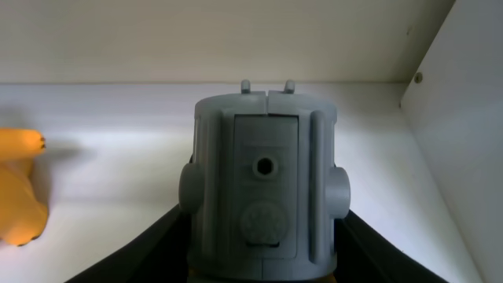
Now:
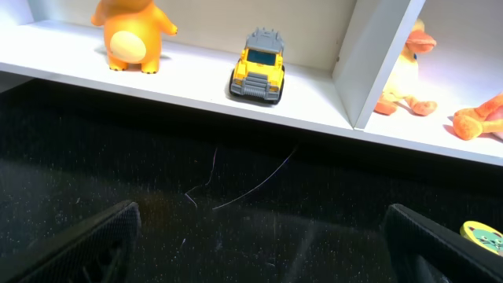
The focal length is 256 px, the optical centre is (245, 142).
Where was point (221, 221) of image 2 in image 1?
out of view
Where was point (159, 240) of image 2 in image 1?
out of view
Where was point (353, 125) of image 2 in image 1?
out of view
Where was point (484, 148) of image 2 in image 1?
out of view
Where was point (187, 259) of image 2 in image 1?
out of view
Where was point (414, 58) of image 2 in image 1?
out of view
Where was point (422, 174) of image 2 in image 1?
out of view
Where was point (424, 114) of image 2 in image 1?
out of view
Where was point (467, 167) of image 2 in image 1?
out of view
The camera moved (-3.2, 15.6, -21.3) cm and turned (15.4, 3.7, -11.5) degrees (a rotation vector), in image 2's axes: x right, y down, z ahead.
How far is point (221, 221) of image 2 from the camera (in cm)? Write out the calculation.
Match in image 1: out of view, so can't triangulate
Estimated depth ≈ 27.4 cm
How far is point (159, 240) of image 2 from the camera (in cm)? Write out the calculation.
Match in image 1: out of view, so can't triangulate
Estimated depth ≈ 24.5 cm
